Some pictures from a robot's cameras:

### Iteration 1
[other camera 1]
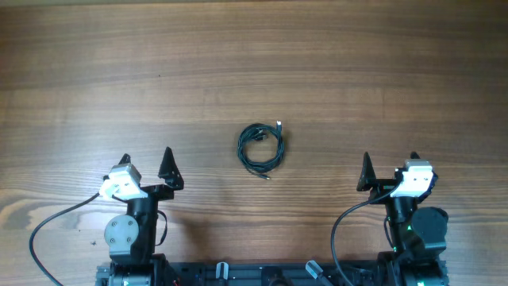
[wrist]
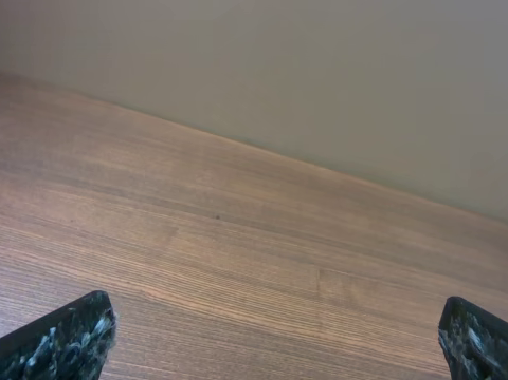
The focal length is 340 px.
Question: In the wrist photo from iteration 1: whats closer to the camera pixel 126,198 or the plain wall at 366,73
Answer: pixel 126,198

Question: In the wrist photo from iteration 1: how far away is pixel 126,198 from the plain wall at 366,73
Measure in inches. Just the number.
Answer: 16.4


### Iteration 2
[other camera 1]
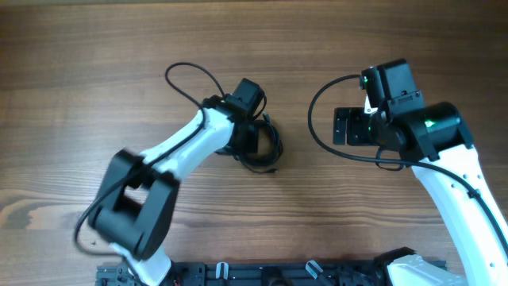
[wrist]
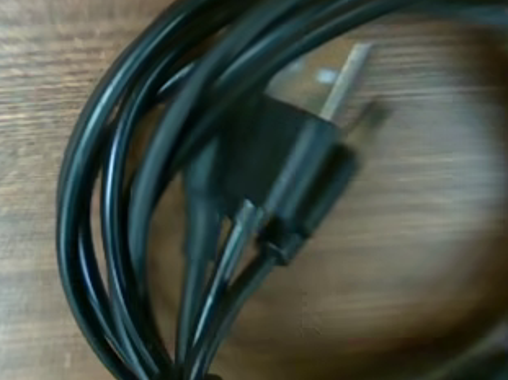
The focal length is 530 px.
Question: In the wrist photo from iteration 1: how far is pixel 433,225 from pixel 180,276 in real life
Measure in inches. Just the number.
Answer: 17.0

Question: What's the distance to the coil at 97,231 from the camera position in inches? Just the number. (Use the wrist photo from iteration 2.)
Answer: 4.5

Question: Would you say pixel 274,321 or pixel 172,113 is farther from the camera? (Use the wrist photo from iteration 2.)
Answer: pixel 274,321

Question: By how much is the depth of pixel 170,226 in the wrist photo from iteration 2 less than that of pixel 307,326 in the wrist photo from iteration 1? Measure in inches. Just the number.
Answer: 7.7

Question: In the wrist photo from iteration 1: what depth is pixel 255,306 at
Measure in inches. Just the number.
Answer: 12.5

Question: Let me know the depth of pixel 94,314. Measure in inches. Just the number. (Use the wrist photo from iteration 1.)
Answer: 3.5

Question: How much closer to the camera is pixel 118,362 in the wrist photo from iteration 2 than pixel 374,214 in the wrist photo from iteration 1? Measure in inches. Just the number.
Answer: 16.2

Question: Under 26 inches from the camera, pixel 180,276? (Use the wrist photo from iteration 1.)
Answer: yes

